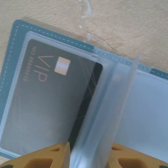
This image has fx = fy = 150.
### Which way to the dark VIP card near (50, 105) from the tool tip, left or right?
A: left B: right
A

### Where do I need to move, side to side and up and down, to be pointing at the card holder near (4, 97)?
A: right by 6 cm, then up by 2 cm B: left by 6 cm, then up by 2 cm
B

### Suppose you drive the end effector forward by 4.9 cm. Would you still come up short of the card holder near (4, 97)?
A: Yes B: No
B

### How much farther forward along the tool axis is the dark VIP card near (50, 105) than the fingertips?
A: 3 cm B: 5 cm
A

